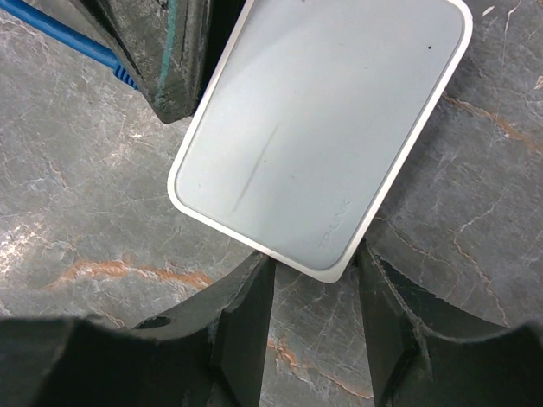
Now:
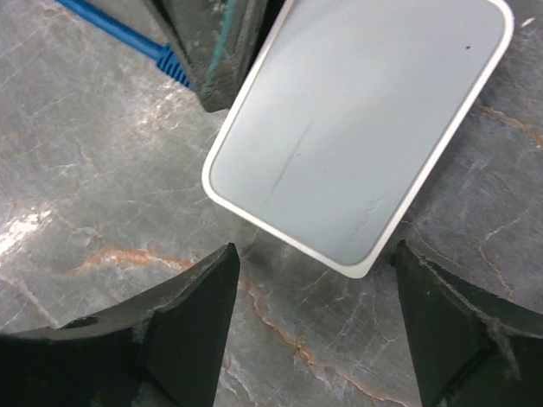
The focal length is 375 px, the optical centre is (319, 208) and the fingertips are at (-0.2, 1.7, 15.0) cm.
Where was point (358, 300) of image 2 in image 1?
[336, 299]
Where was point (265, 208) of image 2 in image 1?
[234, 216]
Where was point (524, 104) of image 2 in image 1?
[490, 94]
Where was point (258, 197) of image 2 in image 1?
[225, 205]
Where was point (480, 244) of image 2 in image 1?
[455, 237]
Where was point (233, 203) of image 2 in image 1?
[199, 212]
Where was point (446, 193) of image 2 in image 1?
[418, 187]
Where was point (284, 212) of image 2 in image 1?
[253, 219]
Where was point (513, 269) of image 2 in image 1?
[489, 259]
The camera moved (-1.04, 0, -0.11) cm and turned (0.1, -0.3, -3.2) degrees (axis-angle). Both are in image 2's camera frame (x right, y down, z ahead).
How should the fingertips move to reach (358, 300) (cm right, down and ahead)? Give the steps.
In image 1: (336, 299)
Lens distortion: small
Corrected for the turn = (336, 299) rotated by (-0.1, 0.3, 3.2) degrees = (333, 301)
Shift in x = 333 - 358 = -25 px
Pixels from centre = 333 - 319 = 14 px
Depth = (focal length * move right - pixels from centre * move ahead) / shift = (375 * (-1.04) - 14 * (-0.11)) / (-25) = (-390 - (-1.54)) / (-25) = -388.46 / (-25) = 15.5 cm
Right of the camera = (x - centre x) * depth / focal length = (358 - 319) * 15.5 / 375 = 1.6 cm
Down from the camera = (y - centre y) * depth / focal length = (300 - 208) * 15.5 / 375 = 3.8 cm
From the fingertips = (right, down, depth) - fingertips = (1.6, 3.8, 15.5) - (-0.2, 1.7, 15.0) = (1.8, 2.1, 0.5) cm
Between the fingers? maybe
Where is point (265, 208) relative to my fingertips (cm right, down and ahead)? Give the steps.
In image 1: (234, 216)
Lens distortion: small
Corrected for the turn = (234, 216) rotated by (-0.1, 0.3, 3.2) degrees = (236, 212)
Shift in x = 236 - 265 = -29 px
Pixels from centre = 236 - 319 = -83 px
Depth = (focal length * move right - pixels from centre * move ahead) / shift = (375 * (-1.04) - (-83) * (-0.11)) / (-29) = (-390 - 9.13) / (-29) = -399.13 / (-29) = 13.8 cm
Right of the camera = (x - centre x) * depth / focal length = (265 - 319) * 13.8 / 375 = -2.0 cm
Down from the camera = (y - centre y) * depth / focal length = (208 - 208) * 13.8 / 375 = 0.0 cm
From the fingertips = (right, down, depth) - fingertips = (-2.0, 0.0, 13.8) - (-0.2, 1.7, 15.0) = (-1.8, -1.7, -1.2) cm
Between the fingers? no
